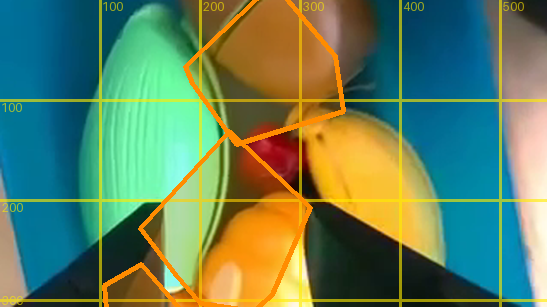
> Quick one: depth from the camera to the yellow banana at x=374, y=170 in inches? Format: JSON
{"value_in": 6.9}
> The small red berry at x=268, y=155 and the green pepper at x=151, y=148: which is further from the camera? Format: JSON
{"value": "small red berry"}
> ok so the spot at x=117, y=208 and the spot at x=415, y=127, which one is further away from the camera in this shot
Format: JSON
{"value": "spot at x=415, y=127"}
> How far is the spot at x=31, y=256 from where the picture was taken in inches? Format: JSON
{"value_in": 5.7}
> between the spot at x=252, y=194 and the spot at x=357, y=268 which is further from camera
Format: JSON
{"value": "spot at x=252, y=194"}
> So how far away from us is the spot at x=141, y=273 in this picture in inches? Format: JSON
{"value_in": 3.0}
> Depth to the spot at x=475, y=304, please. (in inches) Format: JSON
{"value_in": 2.8}
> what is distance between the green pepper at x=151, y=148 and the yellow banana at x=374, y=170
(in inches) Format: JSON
{"value_in": 2.7}
